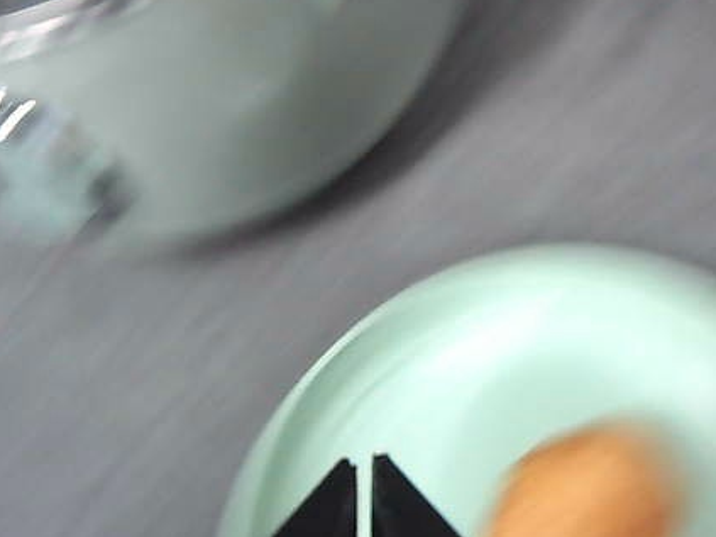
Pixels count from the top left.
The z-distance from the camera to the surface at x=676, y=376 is 26 centimetres.
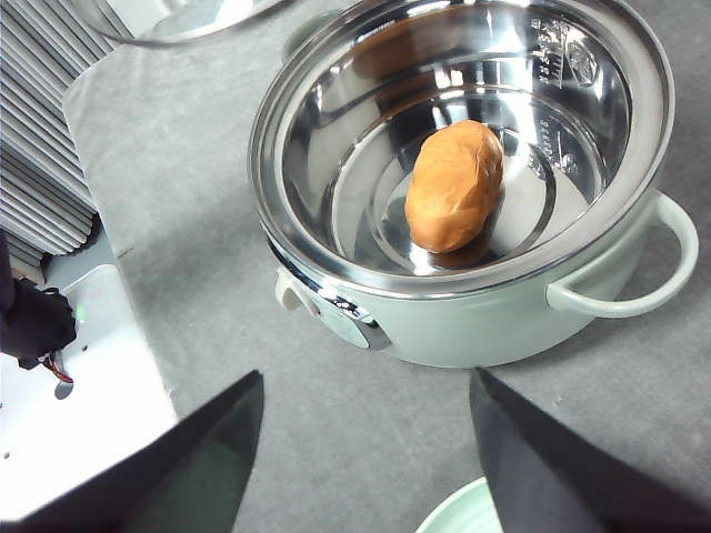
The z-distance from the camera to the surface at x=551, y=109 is 35 centimetres.
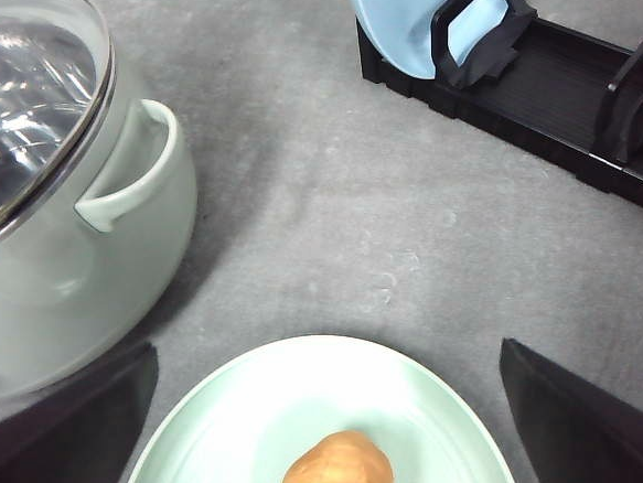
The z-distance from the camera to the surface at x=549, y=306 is 30 centimetres.
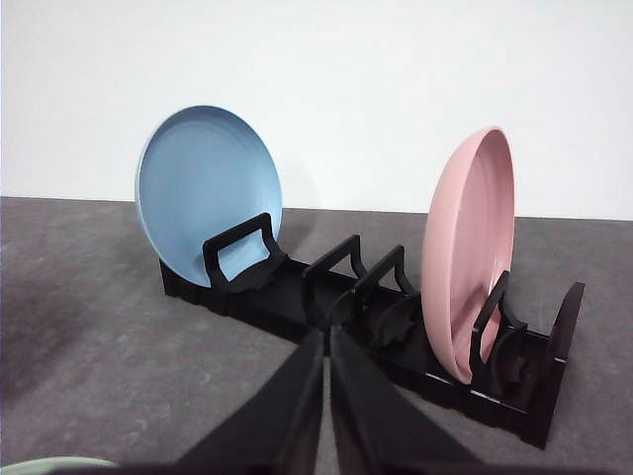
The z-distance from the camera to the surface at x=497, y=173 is 41 centimetres.
